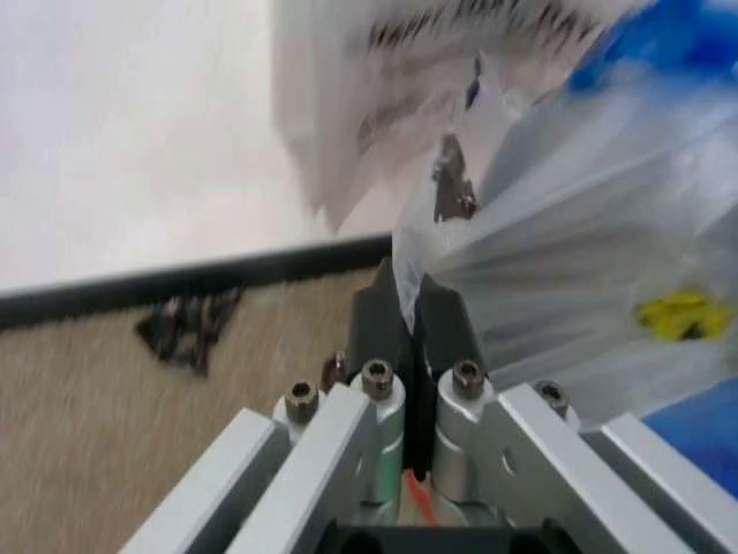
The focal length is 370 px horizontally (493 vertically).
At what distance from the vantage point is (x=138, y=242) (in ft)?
1.381

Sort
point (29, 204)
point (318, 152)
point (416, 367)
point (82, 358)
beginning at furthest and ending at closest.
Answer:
1. point (82, 358)
2. point (29, 204)
3. point (318, 152)
4. point (416, 367)

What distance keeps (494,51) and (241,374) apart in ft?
1.271

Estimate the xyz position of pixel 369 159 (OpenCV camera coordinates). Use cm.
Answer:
(0.1, -8.1, 33.5)

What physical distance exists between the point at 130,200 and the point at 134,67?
0.119 m

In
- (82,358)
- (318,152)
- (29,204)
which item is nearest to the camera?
(318,152)

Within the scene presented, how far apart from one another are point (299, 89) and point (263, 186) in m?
0.184

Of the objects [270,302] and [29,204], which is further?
[270,302]

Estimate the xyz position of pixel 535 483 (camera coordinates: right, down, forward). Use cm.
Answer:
(3.1, 2.8, 7.0)

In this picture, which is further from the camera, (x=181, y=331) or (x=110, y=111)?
(x=181, y=331)

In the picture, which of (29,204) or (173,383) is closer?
(29,204)

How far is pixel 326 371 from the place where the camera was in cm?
48.1

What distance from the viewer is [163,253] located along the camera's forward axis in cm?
44.1

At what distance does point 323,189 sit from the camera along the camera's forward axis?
0.301 meters

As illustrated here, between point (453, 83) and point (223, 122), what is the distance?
0.214 meters

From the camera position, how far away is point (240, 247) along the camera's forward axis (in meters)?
0.468

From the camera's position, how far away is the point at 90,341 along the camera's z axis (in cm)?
46.0

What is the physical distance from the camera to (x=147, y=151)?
1.150 ft

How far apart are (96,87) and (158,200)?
0.340ft

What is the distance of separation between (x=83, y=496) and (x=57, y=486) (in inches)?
1.17

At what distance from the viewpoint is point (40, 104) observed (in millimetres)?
300

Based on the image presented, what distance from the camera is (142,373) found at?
453 millimetres

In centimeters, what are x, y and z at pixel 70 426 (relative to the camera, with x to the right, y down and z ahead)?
(-33.5, 12.2, 41.8)
